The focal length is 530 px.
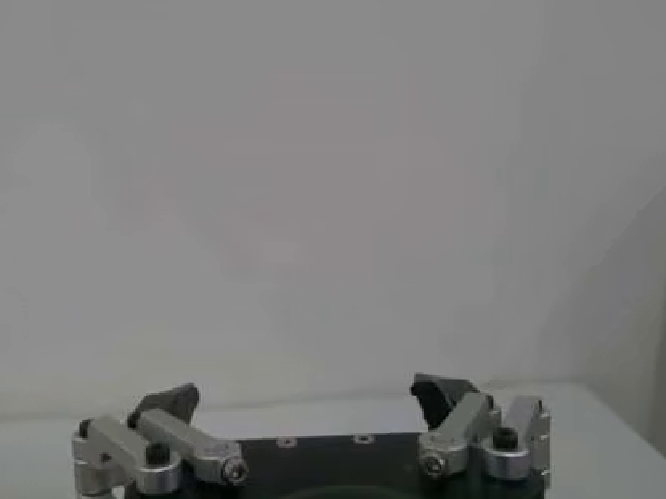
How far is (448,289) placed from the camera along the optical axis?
1.876ft

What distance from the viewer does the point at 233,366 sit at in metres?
0.58

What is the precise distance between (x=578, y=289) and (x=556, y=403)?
0.12 m

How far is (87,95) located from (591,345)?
58.8 centimetres

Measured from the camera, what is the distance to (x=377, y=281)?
566mm

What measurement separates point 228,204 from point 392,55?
0.21 m

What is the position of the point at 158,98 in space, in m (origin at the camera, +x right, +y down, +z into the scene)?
(-0.174, -0.149, 0.512)

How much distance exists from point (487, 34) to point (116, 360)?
20.04 inches

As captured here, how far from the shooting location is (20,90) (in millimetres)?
504

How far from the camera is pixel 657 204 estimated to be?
56.2cm

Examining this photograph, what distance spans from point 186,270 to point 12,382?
0.25 metres

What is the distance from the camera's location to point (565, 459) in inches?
17.84

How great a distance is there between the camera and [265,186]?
1.761 feet

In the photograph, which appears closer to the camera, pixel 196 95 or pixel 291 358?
pixel 196 95

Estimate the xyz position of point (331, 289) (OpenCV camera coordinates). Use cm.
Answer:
(-0.3, 4.3, 56.6)

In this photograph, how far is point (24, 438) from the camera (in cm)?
53.5

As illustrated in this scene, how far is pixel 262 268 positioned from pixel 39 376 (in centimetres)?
29.2

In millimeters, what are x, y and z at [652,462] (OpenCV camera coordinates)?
(254, 171, 442)

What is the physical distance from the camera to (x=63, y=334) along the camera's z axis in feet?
1.85

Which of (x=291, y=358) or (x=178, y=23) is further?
(x=291, y=358)
